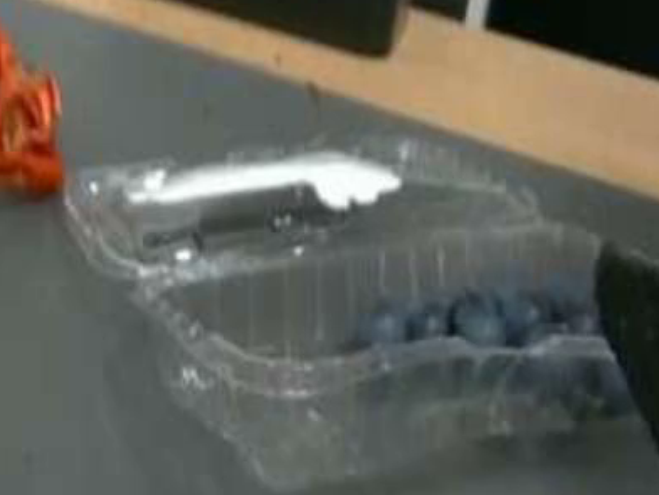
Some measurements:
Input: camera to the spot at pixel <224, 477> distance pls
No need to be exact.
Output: 10 in
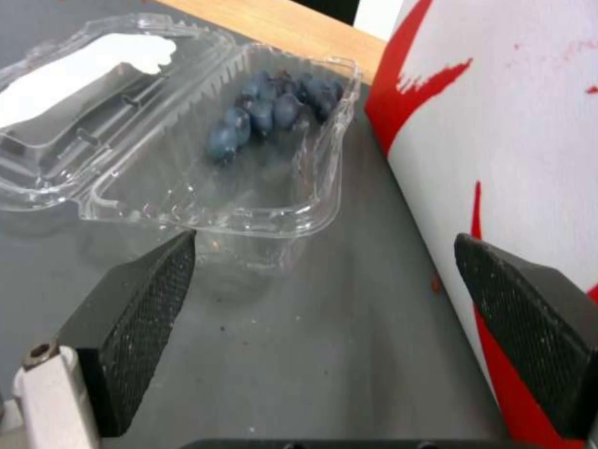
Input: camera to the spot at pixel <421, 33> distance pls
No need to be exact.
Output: 8 in
